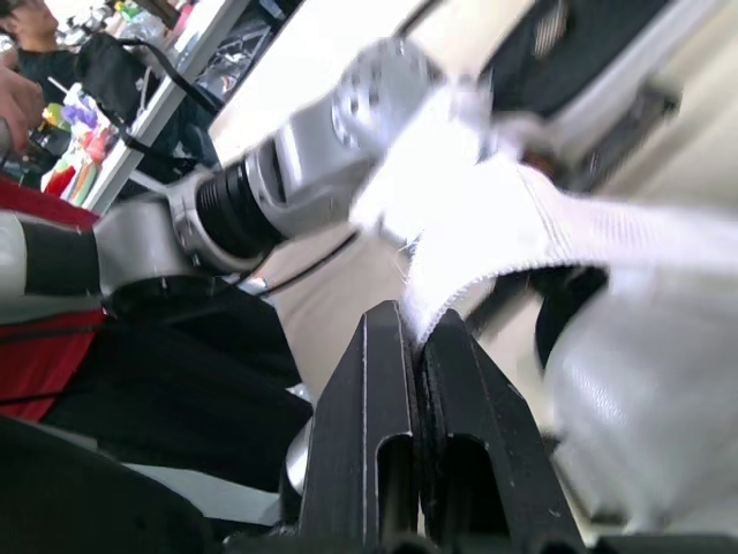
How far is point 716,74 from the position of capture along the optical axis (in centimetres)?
19.1

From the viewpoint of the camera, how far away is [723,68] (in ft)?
0.623

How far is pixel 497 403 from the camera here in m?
0.066

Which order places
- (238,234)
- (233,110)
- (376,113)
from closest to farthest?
(376,113) → (238,234) → (233,110)

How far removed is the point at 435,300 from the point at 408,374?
1.5cm

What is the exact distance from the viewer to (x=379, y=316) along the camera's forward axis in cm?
8.1

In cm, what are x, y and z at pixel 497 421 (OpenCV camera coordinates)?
(1.8, 2.0, 6.3)

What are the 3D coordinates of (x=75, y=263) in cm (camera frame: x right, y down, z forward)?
(-16.9, -1.1, 25.9)

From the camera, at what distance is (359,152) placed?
0.205 m

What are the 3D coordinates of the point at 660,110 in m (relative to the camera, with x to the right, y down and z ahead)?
(0.123, -0.072, 0.186)

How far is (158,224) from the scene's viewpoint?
0.867ft

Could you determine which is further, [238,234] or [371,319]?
[238,234]

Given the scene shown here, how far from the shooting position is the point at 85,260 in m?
0.263

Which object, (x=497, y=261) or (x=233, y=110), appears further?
(x=233, y=110)

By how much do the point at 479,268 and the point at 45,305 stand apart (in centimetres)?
27.5

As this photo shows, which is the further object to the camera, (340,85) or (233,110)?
(233,110)

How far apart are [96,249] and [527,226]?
27.1cm

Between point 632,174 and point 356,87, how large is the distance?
128 millimetres

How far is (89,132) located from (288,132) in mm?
1365

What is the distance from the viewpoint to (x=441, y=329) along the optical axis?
0.077 meters

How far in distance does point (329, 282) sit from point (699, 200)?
22.5cm

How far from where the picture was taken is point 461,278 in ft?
0.251

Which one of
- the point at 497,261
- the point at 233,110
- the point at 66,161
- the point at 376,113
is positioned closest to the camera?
the point at 497,261
